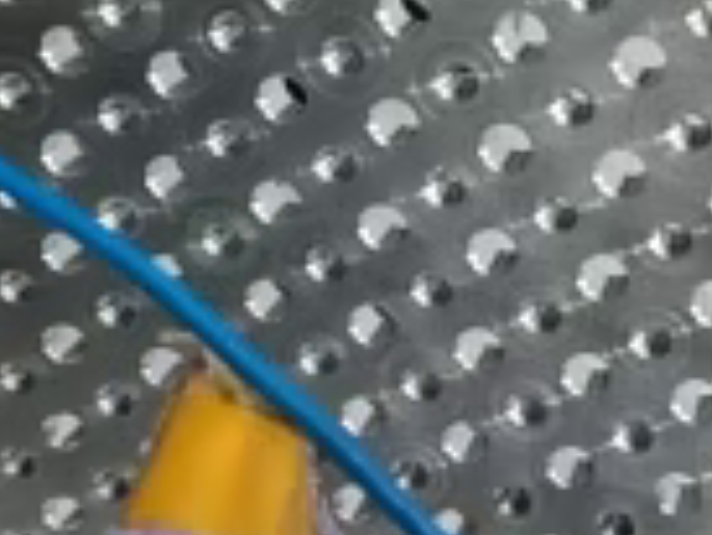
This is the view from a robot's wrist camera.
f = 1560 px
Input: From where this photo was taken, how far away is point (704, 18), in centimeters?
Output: 24.3 centimeters.
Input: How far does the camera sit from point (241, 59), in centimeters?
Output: 27.1 centimeters.
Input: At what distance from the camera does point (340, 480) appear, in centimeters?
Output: 30.4 centimeters.
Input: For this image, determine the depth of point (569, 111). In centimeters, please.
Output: 25.8 centimeters.
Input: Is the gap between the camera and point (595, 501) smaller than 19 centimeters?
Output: No.
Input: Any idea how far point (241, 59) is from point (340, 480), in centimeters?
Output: 8.5 centimeters.
